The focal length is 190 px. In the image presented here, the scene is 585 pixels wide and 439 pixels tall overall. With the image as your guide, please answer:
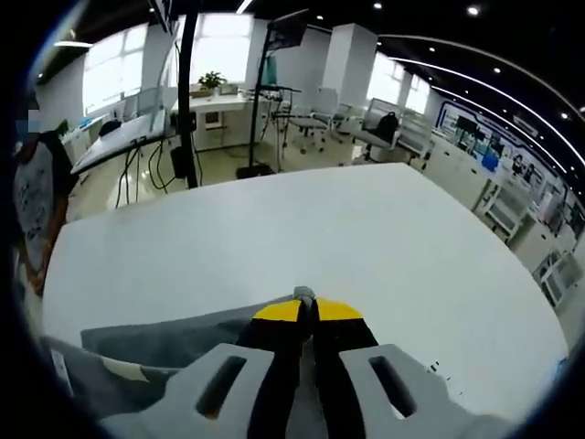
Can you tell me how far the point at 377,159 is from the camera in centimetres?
271.4

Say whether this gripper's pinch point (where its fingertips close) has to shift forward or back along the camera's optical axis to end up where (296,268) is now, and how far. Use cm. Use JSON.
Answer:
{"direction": "forward", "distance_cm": 13.3}

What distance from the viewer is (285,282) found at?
0.792 ft

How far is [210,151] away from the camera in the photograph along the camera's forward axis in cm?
247.0

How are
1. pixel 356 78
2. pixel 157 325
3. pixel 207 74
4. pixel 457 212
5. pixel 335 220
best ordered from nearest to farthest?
pixel 157 325
pixel 335 220
pixel 457 212
pixel 207 74
pixel 356 78

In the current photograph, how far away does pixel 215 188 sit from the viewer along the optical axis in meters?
0.379

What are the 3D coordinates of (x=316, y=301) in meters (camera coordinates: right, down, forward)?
(0.009, 0.053, 0.109)

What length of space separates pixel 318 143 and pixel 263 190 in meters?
2.947

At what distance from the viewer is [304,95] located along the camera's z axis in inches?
148.41

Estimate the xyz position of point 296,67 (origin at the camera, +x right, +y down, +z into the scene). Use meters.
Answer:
(-0.137, -3.288, 3.424)

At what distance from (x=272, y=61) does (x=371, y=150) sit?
6.523ft

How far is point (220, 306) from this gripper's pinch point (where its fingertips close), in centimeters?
14.0

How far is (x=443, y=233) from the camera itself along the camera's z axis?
379 millimetres

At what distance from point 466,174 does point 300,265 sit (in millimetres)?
2338

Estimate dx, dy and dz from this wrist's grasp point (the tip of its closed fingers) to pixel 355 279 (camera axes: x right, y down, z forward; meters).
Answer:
(0.064, 0.038, 0.131)

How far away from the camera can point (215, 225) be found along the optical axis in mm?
298

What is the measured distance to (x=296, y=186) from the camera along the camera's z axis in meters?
0.432

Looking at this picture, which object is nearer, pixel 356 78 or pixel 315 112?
pixel 315 112

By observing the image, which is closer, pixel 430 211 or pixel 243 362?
pixel 243 362

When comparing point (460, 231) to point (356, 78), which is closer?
point (460, 231)

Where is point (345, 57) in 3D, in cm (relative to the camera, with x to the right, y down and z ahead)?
(89.7, -325.2, 296.0)

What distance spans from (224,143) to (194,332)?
9.718 feet

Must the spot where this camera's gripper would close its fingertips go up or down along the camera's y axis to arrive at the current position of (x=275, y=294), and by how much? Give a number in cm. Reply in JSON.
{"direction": "down", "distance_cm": 4.5}

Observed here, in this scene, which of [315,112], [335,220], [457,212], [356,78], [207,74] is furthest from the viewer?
[356,78]

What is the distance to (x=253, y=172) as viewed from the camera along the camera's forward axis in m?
1.776

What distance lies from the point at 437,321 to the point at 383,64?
5831 millimetres

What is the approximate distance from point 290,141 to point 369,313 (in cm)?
301.5
